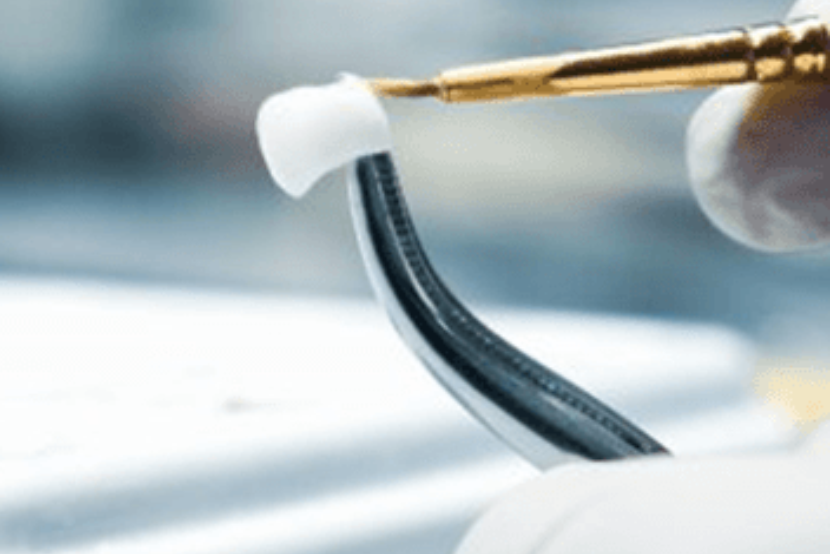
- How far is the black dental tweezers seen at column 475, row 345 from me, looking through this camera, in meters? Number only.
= 0.235
